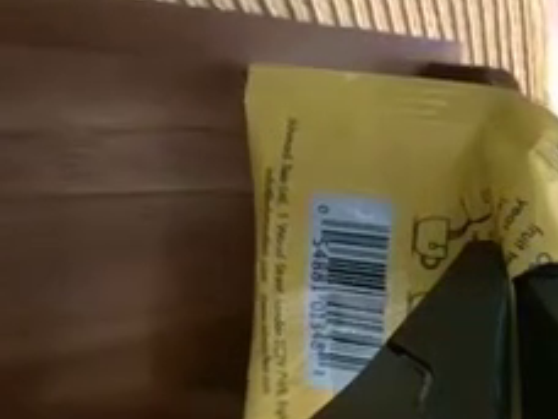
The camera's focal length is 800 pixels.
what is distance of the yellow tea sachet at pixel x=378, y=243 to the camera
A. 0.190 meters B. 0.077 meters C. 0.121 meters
C
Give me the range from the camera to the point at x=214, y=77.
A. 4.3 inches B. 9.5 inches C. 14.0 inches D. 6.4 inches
D
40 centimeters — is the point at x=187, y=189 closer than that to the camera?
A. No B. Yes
B
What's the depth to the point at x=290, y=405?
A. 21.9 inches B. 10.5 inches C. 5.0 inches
C
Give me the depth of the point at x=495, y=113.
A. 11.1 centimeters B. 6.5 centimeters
A
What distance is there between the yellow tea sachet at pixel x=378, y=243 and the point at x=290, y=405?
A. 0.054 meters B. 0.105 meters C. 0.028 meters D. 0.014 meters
C
